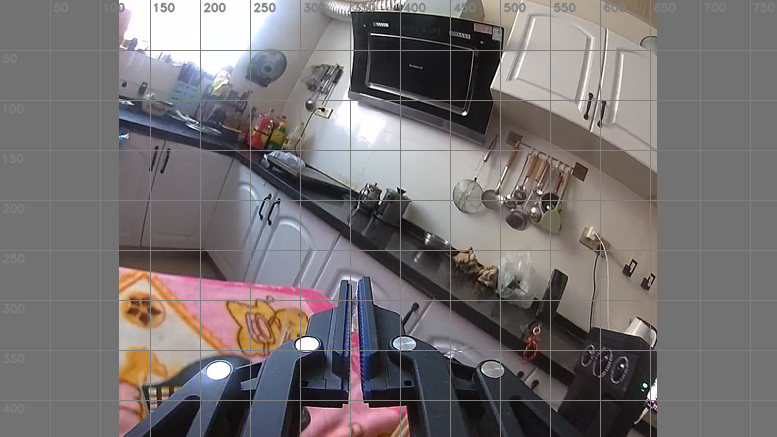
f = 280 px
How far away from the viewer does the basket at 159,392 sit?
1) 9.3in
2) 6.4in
2

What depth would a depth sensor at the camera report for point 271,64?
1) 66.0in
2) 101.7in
1

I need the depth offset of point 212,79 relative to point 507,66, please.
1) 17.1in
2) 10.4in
1

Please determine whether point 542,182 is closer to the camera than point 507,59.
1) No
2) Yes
1

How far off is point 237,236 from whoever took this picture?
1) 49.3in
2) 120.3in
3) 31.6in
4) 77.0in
1

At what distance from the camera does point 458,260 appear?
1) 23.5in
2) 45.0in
2

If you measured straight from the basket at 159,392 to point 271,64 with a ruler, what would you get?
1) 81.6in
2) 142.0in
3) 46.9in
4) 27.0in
1

